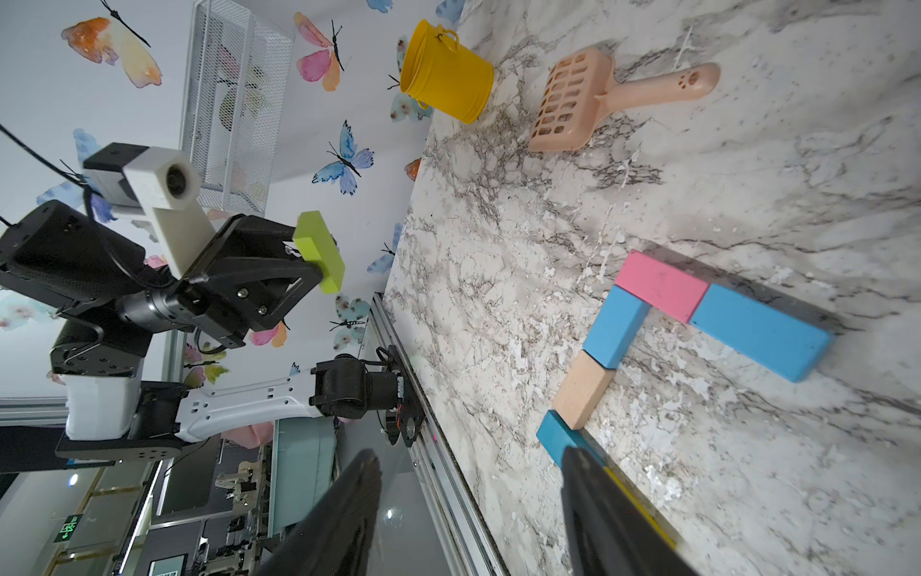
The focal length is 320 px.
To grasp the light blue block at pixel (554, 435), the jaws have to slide right.
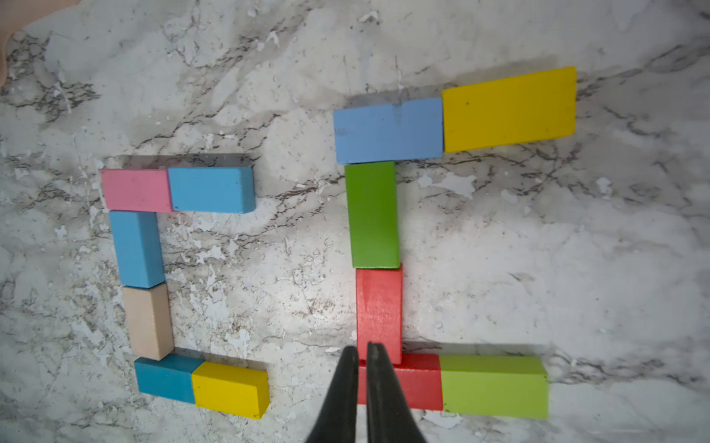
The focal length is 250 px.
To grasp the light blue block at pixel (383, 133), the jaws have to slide right.
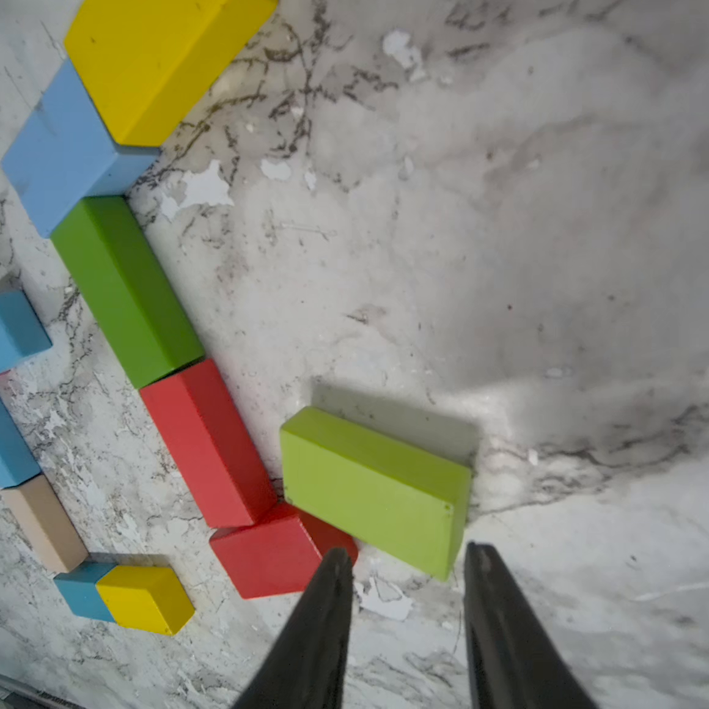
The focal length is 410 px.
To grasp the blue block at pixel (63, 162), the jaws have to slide left.
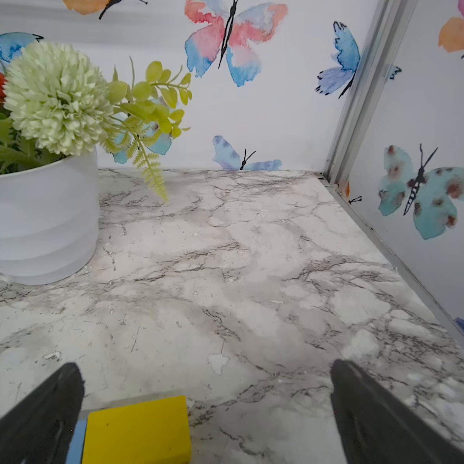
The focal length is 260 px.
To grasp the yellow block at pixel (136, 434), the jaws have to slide left.
